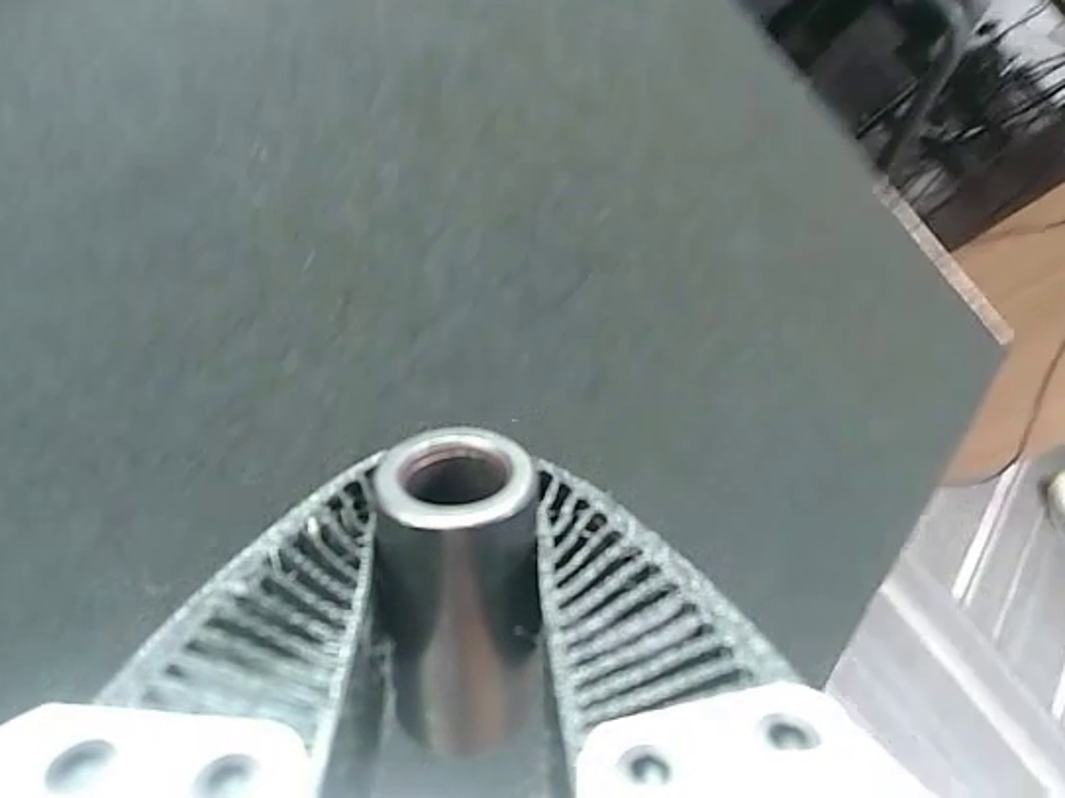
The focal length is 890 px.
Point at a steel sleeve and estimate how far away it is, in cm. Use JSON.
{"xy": [454, 602], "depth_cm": 10.6}
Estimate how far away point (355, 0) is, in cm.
29.7
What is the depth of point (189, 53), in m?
0.25
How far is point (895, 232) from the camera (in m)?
0.38
